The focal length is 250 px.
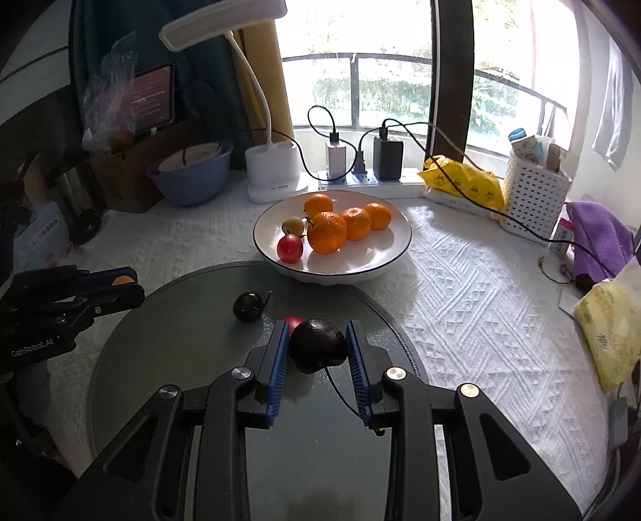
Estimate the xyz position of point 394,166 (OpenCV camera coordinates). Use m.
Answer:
(0.121, -0.148, 0.352)

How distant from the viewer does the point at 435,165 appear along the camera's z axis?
341 mm

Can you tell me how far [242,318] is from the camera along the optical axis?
200 mm

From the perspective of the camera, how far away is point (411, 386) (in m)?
0.070

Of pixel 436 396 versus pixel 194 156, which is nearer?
pixel 436 396

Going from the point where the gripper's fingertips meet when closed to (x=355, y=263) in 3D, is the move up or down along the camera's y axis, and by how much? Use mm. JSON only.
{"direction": "up", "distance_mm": 35}

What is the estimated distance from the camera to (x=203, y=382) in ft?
0.550

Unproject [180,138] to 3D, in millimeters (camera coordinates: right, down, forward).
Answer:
(-293, -266, 424)

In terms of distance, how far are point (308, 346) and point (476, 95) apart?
6.573 feet

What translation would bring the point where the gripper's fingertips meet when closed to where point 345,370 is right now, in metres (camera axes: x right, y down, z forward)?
(0.021, 0.046, 0.044)

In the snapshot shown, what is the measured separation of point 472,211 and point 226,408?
403 mm

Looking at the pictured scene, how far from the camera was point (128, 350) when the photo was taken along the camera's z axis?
0.183m

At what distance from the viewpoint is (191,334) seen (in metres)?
0.203

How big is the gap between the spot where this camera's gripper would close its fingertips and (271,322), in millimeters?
94

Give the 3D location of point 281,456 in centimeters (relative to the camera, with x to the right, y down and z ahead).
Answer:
(-2.4, 12.9, 12.6)

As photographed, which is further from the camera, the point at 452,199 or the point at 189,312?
the point at 452,199

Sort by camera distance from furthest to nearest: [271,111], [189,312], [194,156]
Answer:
[194,156], [271,111], [189,312]

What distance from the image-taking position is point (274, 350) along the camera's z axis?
93mm

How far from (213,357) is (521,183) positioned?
0.420m

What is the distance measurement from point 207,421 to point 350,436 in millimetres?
121

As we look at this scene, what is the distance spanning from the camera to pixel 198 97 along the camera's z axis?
0.427m

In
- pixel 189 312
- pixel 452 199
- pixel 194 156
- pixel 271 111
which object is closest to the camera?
pixel 189 312

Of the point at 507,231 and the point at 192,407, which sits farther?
the point at 507,231

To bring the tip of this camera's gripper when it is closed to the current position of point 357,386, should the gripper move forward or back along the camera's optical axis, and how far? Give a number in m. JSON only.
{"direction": "back", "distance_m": 0.046}

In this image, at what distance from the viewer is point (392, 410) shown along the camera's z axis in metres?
0.066

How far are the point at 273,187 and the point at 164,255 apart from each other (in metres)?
0.209

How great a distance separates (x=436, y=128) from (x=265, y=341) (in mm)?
437
